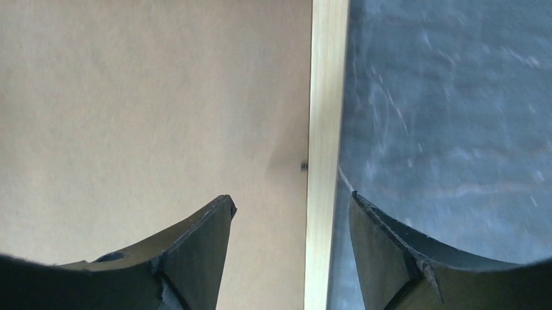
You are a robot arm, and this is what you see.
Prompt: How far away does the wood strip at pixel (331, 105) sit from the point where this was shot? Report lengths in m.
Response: About 0.151m.

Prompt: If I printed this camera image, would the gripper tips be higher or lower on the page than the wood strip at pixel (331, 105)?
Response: Lower.

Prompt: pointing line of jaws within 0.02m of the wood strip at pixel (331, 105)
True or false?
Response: False.

